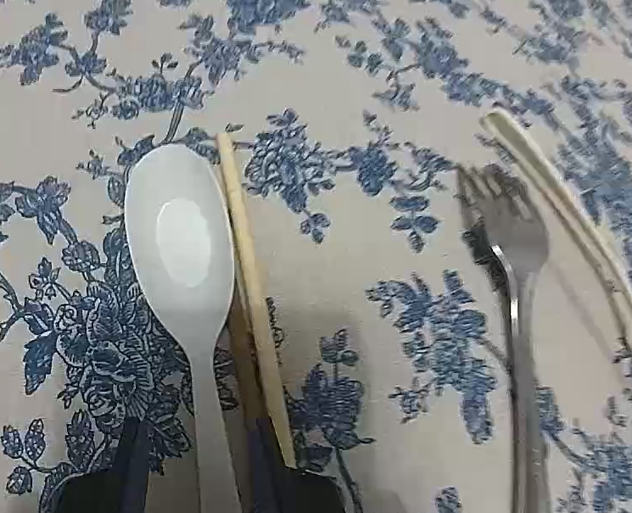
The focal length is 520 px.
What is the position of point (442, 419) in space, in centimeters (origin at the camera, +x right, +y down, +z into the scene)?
(4.1, 4.9, 15.4)

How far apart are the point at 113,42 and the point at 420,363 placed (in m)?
0.19

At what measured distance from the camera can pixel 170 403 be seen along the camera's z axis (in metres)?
0.14

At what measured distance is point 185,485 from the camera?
5.13 inches

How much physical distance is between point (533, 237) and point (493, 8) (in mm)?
185

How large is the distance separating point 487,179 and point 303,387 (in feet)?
0.38

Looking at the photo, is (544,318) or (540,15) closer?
(544,318)

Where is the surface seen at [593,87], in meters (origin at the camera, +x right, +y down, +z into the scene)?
(0.169, -0.100, 0.268)

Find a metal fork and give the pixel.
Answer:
(518, 320)

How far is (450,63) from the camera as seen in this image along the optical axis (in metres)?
0.25

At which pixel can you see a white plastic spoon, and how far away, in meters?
(179, 252), 0.155 meters

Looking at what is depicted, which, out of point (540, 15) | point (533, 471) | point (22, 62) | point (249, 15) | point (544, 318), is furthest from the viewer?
point (540, 15)

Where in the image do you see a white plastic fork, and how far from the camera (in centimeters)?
(607,269), 19.9 centimeters

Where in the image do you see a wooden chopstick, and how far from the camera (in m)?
[251,277], 0.161 m

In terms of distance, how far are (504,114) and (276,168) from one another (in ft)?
0.35

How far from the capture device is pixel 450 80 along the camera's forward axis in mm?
238

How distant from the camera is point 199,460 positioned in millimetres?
132

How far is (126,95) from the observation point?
0.20 meters

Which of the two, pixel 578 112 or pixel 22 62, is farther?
pixel 578 112

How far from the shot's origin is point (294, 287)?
16.7cm

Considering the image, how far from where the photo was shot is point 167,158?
0.524 ft
